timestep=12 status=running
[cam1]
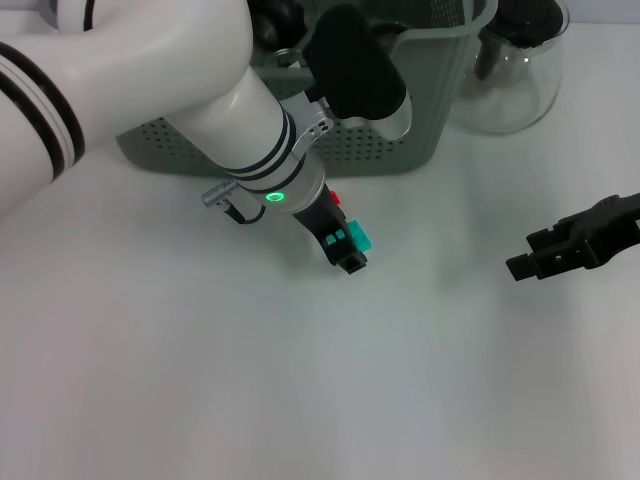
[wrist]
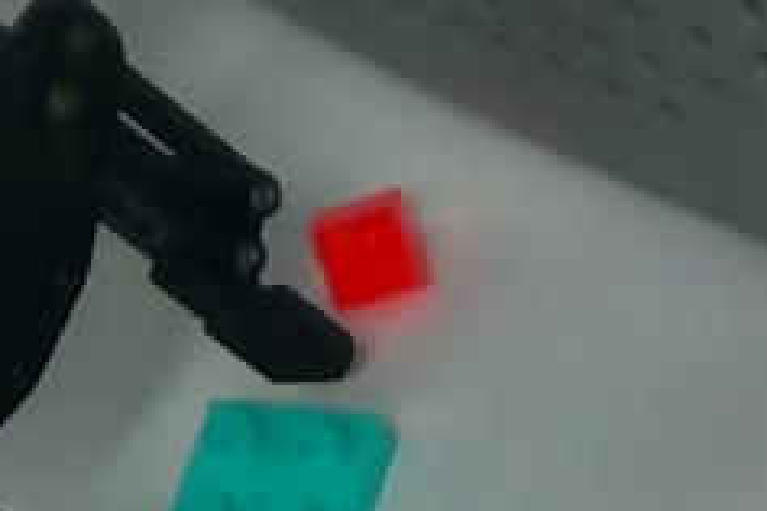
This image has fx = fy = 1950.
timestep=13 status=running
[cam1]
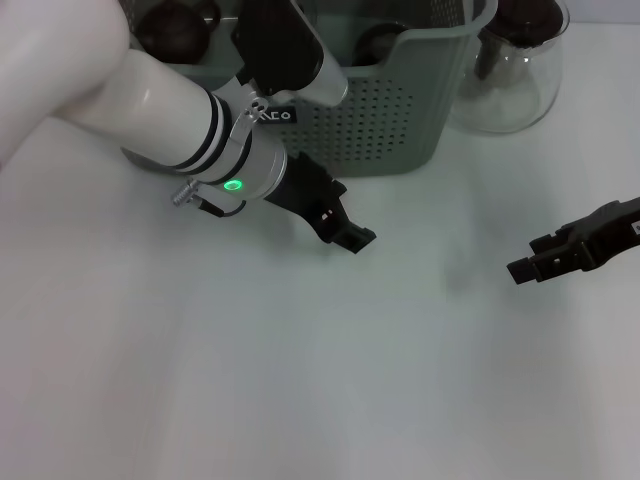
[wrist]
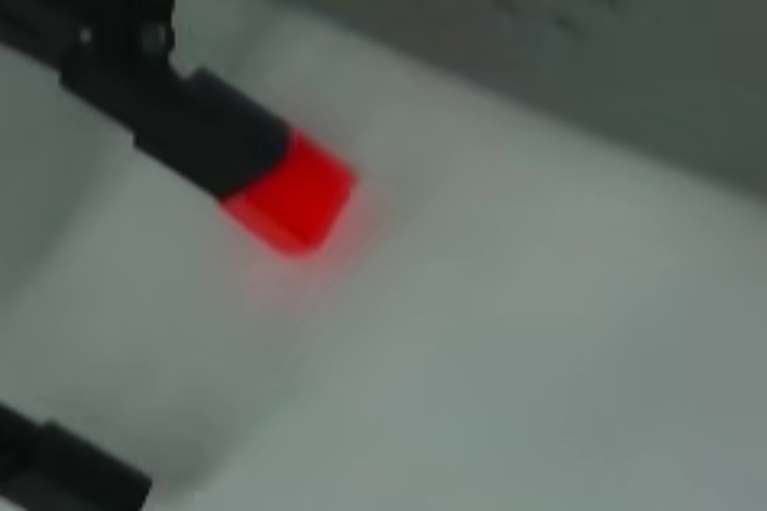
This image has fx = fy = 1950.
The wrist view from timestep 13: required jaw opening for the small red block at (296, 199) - 0.018m
